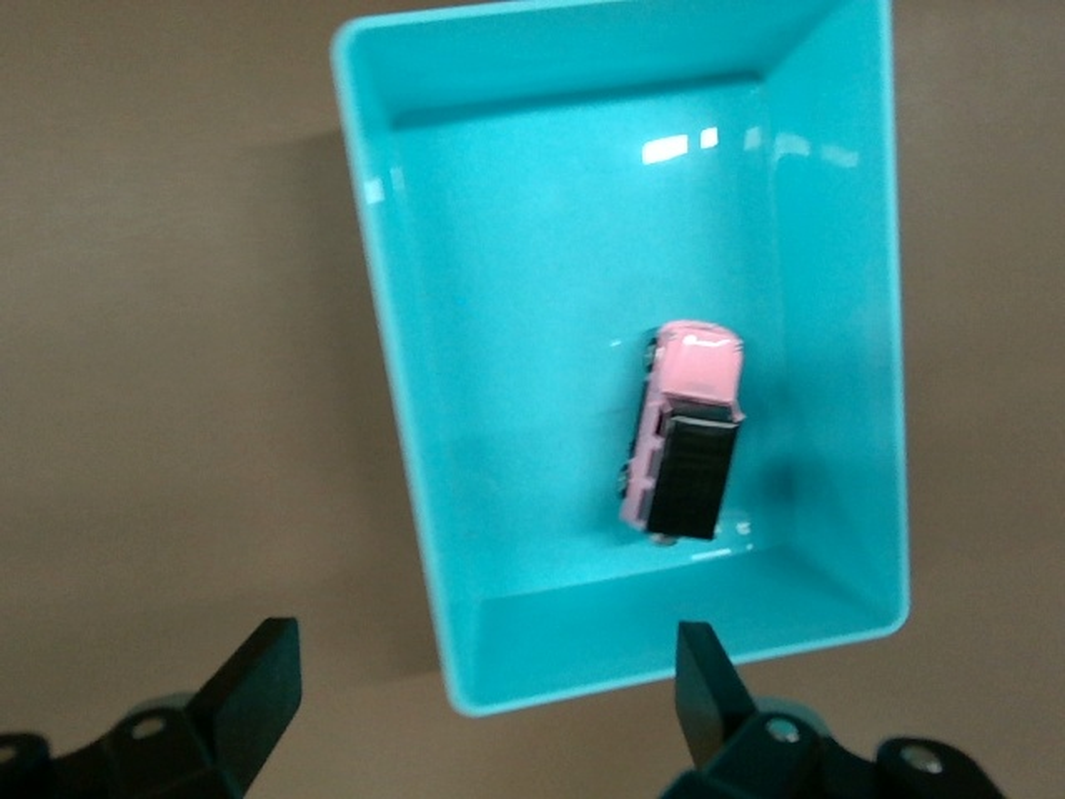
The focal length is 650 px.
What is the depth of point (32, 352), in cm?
31.8
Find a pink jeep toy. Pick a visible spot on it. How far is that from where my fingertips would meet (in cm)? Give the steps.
Where the fingertips would meet: pixel (494, 636), depth ≈ 16.4 cm
Pink jeep toy: pixel (671, 483), depth ≈ 33.8 cm
Ahead = object depth − fingertip depth = 33.8 − 16.4 = 17.4 cm
Right of the fingertips ≈ 8.1 cm
Down from the fingertips ≈ -1.7 cm
Straight-line distance = √(ahead² + right² + down²) = √(17.4² + 8.1² + (-1.7)²) = 19.3 cm
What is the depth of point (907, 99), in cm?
34.2
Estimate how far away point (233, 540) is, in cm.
34.6
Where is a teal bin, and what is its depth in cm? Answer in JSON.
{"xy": [583, 175], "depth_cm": 33.7}
